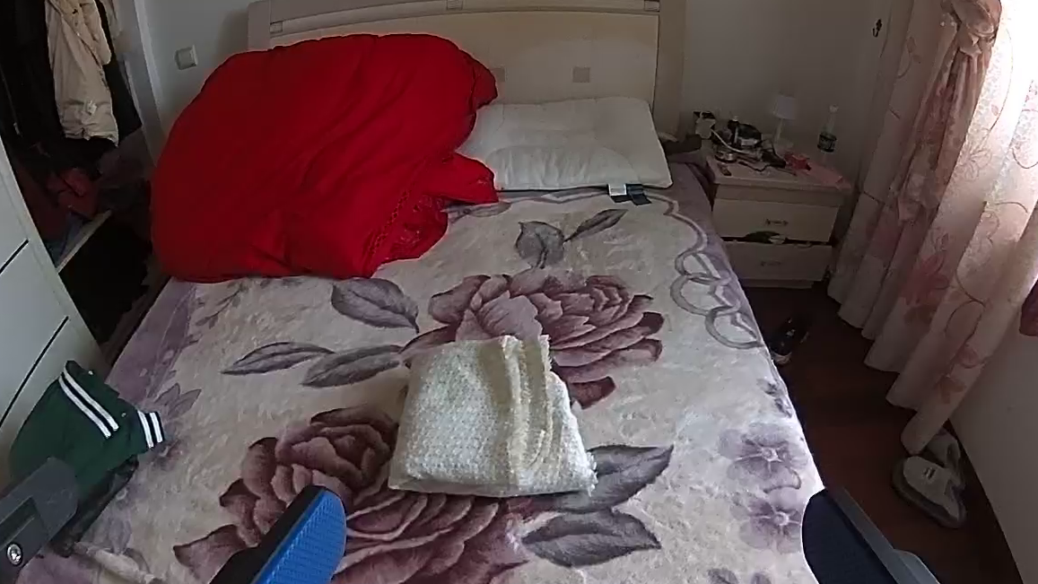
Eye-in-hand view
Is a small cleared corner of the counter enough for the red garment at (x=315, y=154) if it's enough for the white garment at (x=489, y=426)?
No
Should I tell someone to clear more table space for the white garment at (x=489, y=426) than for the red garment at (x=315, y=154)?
No
